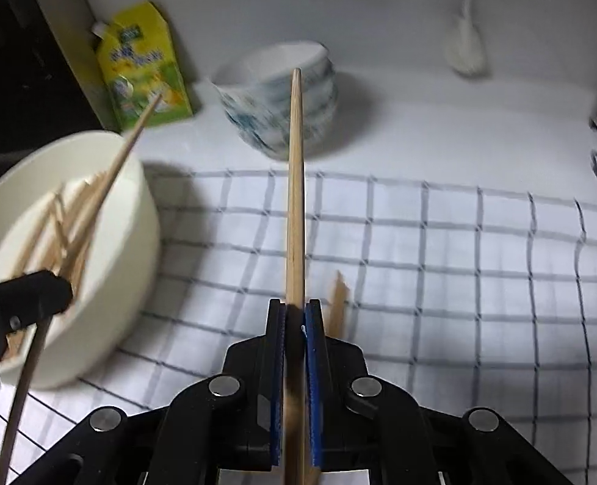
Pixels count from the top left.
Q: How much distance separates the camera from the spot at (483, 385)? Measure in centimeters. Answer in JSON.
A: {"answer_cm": 22.7}
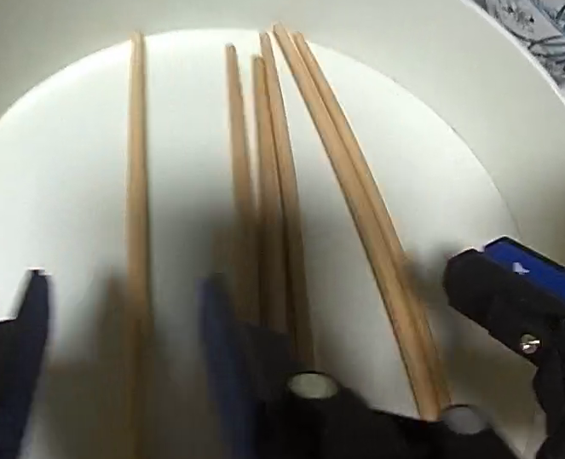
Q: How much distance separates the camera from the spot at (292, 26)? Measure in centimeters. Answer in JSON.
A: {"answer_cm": 23.1}
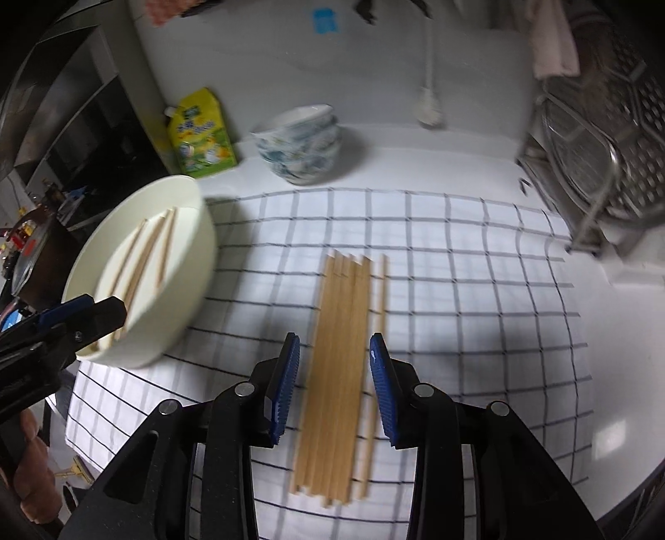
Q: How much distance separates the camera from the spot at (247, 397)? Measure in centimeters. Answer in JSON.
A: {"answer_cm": 7.3}
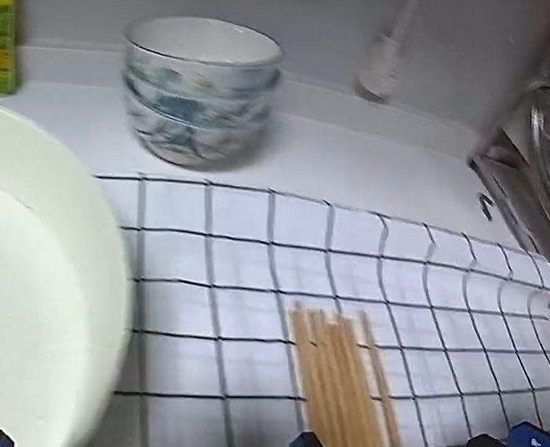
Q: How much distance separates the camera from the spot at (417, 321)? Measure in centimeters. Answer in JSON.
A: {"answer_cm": 37.7}
